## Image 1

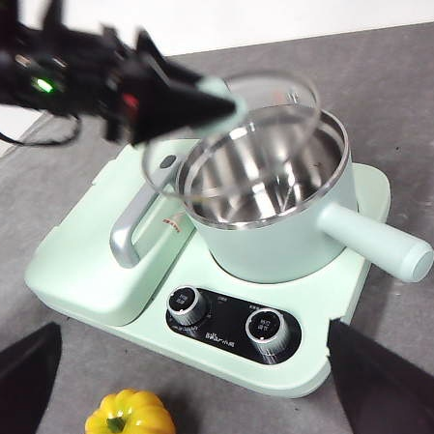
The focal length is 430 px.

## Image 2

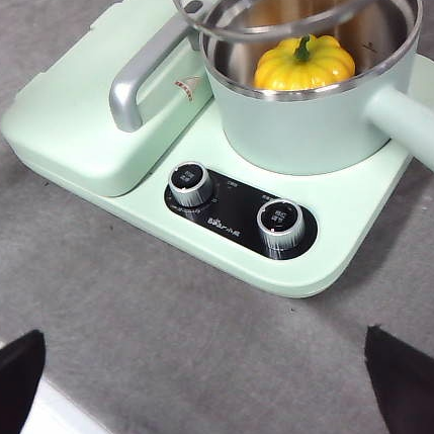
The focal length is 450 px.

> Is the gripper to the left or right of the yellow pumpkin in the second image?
left
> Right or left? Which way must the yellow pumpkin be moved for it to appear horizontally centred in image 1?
right
